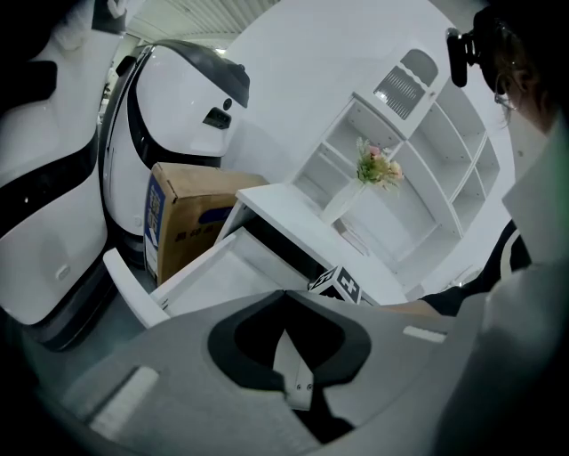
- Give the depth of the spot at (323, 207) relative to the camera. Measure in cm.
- 75 cm.
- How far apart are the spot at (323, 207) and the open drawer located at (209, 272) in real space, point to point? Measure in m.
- 0.64 m.
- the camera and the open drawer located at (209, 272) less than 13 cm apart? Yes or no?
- No.
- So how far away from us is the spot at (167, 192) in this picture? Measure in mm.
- 248 mm.
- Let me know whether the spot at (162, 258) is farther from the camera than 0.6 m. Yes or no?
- No.
